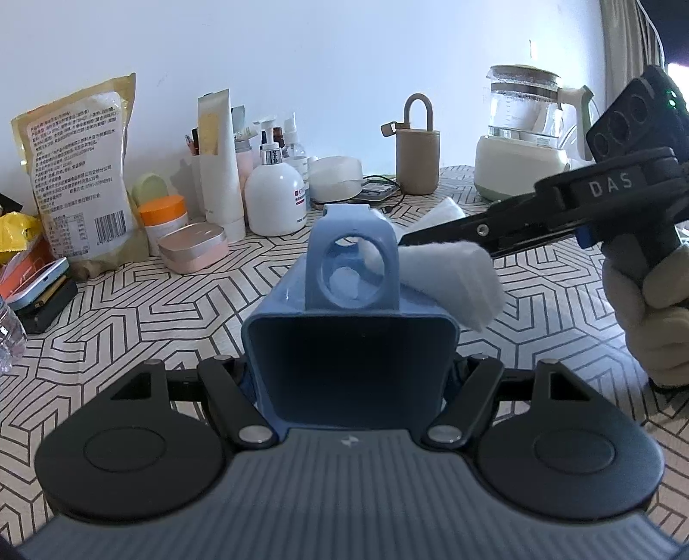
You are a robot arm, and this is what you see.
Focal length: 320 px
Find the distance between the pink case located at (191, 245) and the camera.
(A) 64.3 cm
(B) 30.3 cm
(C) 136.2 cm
B
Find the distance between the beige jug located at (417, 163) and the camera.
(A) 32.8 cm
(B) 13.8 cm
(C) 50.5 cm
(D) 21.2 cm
C
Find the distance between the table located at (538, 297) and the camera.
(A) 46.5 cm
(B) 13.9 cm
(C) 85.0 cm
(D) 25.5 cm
D
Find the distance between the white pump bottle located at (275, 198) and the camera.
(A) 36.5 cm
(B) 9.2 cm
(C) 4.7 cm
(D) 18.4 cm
A
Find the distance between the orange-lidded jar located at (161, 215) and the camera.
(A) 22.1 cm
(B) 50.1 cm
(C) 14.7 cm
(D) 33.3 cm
D
